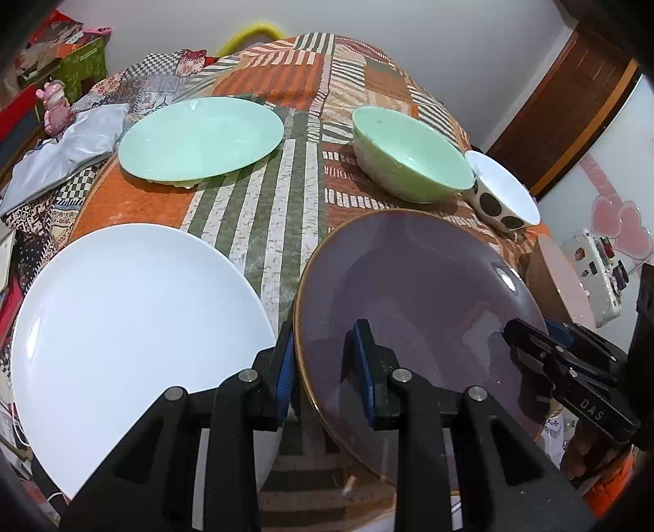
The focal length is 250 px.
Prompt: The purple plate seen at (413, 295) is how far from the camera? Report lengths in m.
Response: 0.154 m.

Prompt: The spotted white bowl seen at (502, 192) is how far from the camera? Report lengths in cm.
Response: 31.8 cm.

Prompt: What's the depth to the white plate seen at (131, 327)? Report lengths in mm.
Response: 113 mm.

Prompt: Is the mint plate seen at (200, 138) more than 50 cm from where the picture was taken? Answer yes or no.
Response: No.

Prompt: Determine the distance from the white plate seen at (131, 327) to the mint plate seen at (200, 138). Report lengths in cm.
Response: 20.7 cm.

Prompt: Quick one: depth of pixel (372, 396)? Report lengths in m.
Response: 0.071 m.

